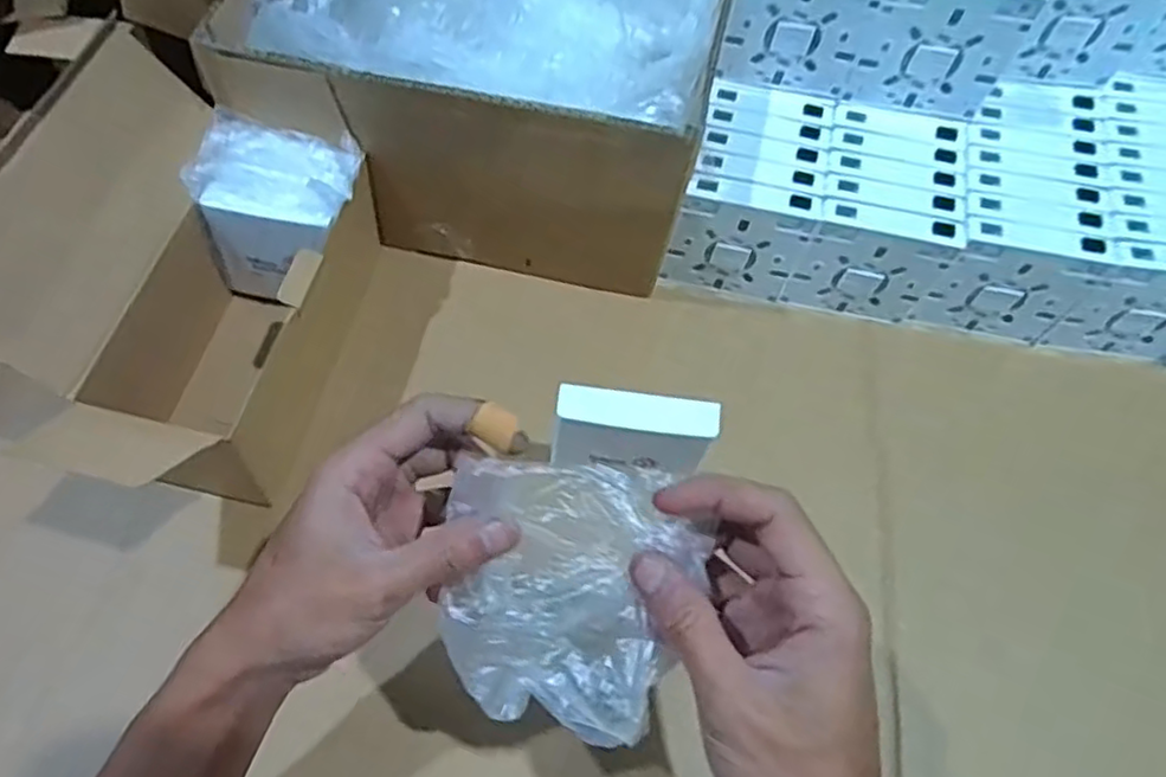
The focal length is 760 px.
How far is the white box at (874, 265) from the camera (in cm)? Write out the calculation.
Edge pixels: (787, 235), (968, 268)
Actual size ~ 12.2 cm
Apparent size = sqrt((968 - 787)**2 + (268 - 235)**2) = 184 px
Depth = focal length * actual size / apparent size = 760 * 12.2 / 184 = 50.4 cm
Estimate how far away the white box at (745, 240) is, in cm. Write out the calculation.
Edge pixels: (676, 219), (807, 255)
Actual size ~ 9.2 cm
Apparent size = sqrt((807 - 676)**2 + (255 - 219)**2) = 136 px
Depth = focal length * actual size / apparent size = 760 * 9.2 / 136 = 51.4 cm
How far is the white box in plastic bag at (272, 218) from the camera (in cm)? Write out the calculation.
Edge pixels: (285, 130), (238, 295)
Actual size ~ 11.3 cm
Apparent size = sqrt((285 - 238)**2 + (295 - 130)**2) = 172 px
Depth = focal length * actual size / apparent size = 760 * 11.3 / 172 = 49.9 cm
